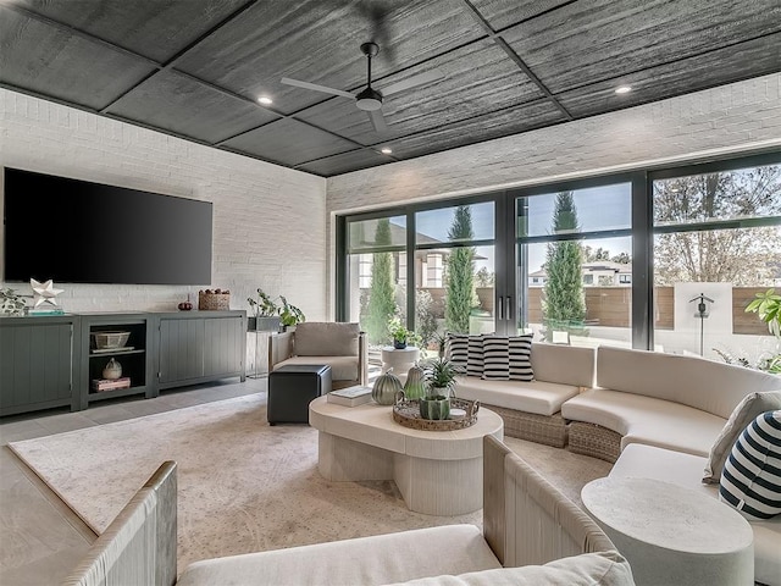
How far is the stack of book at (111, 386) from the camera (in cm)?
425.4
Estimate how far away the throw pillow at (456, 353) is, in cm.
412.9
